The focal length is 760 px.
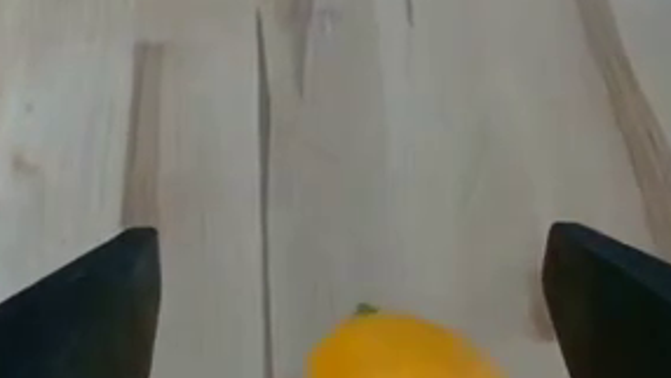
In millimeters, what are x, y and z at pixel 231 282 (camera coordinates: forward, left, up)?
(229, 31, -28)

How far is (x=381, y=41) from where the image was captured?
27.2 cm

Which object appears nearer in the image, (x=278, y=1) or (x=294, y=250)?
(x=294, y=250)

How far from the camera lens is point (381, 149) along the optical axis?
252 millimetres

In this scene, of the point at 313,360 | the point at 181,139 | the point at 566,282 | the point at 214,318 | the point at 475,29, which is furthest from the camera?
the point at 475,29

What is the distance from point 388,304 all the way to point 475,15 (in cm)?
11.5

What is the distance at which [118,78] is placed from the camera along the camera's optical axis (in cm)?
25.9

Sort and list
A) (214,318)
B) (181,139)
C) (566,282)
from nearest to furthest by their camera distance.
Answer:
(566,282), (214,318), (181,139)

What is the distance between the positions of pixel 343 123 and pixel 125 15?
0.296 ft

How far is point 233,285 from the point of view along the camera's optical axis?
0.228 metres

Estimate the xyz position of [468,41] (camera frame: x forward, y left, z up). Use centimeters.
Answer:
(27.4, -4.7, 5.3)

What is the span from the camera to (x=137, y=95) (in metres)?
0.256

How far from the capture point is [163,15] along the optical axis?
272mm

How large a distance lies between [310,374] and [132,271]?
0.347ft

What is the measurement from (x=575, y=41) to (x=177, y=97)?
5.64 inches

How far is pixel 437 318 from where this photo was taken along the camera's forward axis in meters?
0.227

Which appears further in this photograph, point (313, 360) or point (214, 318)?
point (214, 318)

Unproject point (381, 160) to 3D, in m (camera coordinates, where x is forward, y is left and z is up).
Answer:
(0.250, -0.015, 0.009)

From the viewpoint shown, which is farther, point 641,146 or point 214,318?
point 641,146

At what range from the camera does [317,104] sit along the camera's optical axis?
25.8 cm

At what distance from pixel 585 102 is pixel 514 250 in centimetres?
6.3

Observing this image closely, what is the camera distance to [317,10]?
277mm

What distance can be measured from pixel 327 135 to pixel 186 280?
66 millimetres
